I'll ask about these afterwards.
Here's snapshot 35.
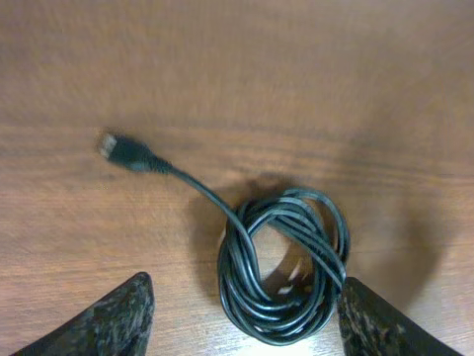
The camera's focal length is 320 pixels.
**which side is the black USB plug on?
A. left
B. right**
A

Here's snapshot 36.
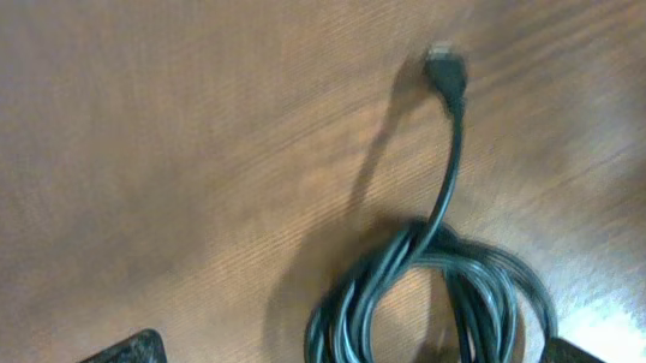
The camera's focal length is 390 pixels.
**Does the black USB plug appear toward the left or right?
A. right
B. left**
A

